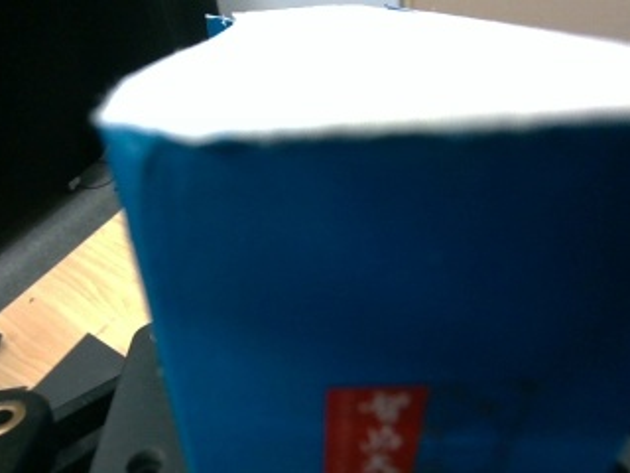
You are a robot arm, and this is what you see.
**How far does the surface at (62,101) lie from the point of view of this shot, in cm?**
Around 136 centimetres.

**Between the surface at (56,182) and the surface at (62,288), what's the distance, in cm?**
Roughly 114 centimetres.

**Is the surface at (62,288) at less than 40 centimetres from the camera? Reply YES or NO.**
NO

